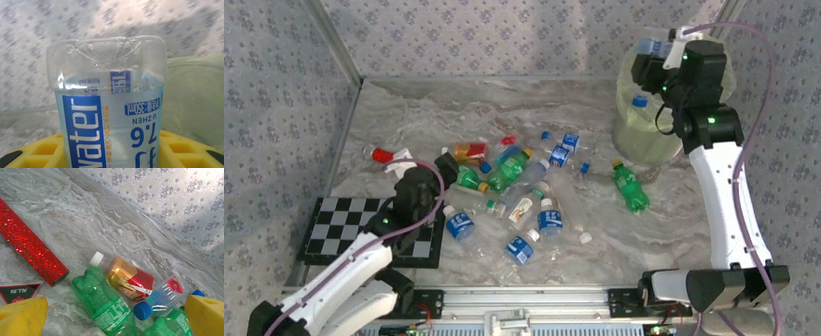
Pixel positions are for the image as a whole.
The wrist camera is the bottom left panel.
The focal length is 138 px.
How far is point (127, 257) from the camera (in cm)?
36.0
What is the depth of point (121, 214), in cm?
45.4
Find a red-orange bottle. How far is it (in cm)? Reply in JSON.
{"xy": [131, 280], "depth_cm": 25.8}
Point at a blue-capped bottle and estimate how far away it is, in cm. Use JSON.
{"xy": [162, 296], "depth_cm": 27.1}
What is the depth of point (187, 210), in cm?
51.6
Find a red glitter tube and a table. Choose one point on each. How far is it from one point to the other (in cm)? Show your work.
Red glitter tube: at (31, 250), depth ≈ 22.0 cm
Table: at (70, 220), depth ≈ 33.6 cm
Gap across the image ≈ 7.9 cm
Depth gap = 33.6 - 22.0 = 11.6 cm
Distance = sqrt(gap across the image^2 + depth gap^2) = sqrt(7.9^2 + 11.6^2) = 14.0 cm
